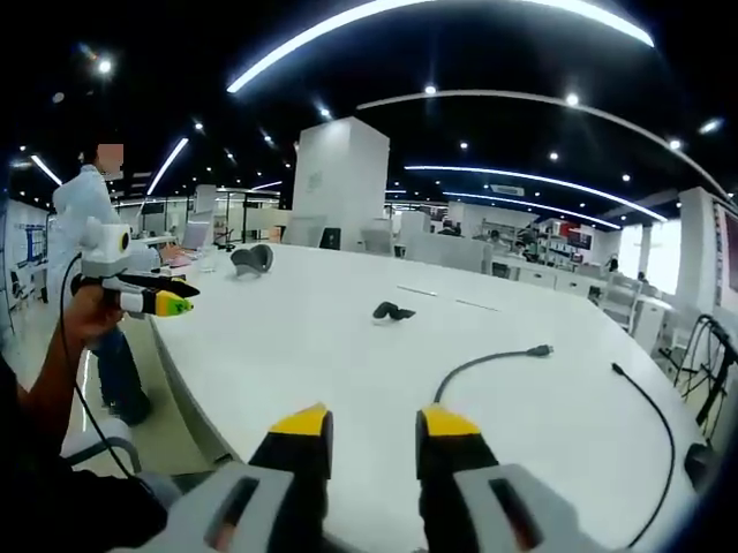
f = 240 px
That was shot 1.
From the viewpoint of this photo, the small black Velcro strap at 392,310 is 0.43 m away.
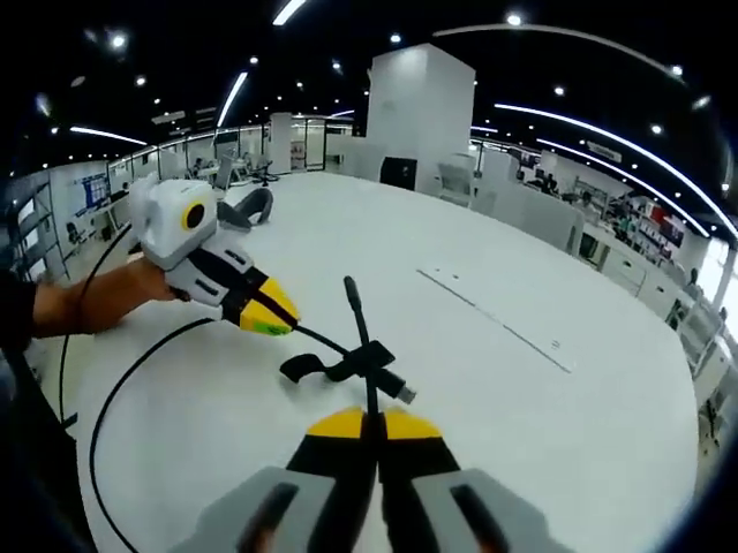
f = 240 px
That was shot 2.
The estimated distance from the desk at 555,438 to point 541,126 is 6.47 m.
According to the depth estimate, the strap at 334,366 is 0.22 m from the camera.
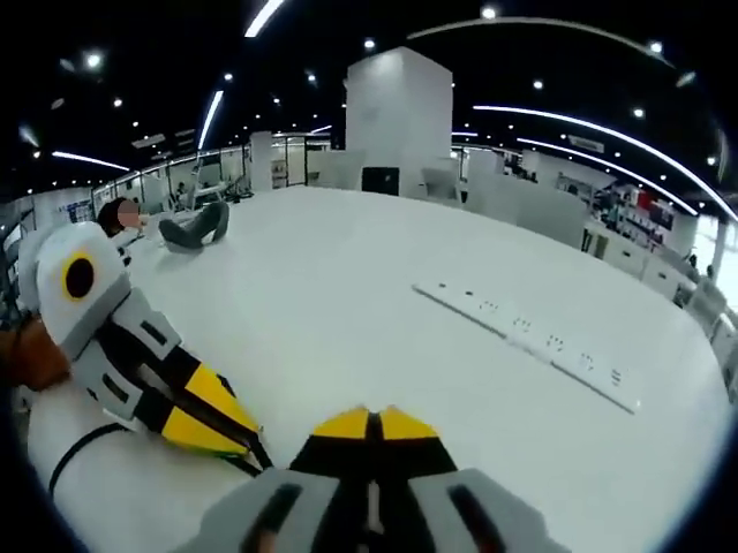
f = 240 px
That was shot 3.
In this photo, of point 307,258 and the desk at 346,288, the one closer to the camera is the desk at 346,288.
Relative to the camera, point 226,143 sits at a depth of 4.94 m.
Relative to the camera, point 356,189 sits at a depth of 1.33 m.
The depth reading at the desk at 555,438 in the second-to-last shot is 0.15 m.
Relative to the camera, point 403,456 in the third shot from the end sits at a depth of 0.16 m.
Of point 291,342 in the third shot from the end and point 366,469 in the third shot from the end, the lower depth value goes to point 366,469 in the third shot from the end.
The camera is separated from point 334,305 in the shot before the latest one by 0.31 m.
